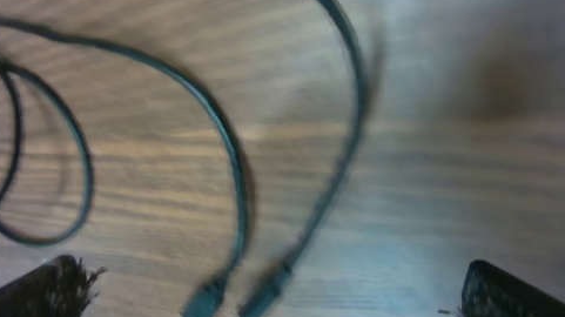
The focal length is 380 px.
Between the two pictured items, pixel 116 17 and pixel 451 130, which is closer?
pixel 451 130

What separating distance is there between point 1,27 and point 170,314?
0.186 metres

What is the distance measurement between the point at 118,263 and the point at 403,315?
0.161 m

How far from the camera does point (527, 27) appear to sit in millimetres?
119

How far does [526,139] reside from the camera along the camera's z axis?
0.130 meters

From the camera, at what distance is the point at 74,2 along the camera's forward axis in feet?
0.588

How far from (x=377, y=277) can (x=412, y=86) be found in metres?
0.084

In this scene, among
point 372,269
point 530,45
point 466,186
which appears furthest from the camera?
point 372,269

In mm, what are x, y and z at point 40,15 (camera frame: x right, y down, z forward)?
(-124, -73, 190)

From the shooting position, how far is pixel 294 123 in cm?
15.9

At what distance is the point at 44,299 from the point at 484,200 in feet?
0.456

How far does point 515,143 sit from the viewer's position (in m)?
0.132

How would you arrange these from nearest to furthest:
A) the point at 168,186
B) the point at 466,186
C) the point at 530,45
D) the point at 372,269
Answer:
the point at 530,45 → the point at 466,186 → the point at 372,269 → the point at 168,186

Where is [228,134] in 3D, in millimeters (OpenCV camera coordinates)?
(-24, -11, 170)

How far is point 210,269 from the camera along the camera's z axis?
20.2cm

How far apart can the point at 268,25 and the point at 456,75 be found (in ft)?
0.238

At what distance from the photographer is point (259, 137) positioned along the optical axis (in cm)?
16.7

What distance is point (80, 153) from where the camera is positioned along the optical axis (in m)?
0.210

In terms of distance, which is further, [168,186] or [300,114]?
[168,186]

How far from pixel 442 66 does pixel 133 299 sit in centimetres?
21.3

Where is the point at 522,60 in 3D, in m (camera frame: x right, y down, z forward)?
(0.078, -0.032, 0.123)

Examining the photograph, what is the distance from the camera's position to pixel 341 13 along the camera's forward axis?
137 millimetres

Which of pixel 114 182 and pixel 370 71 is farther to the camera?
pixel 114 182
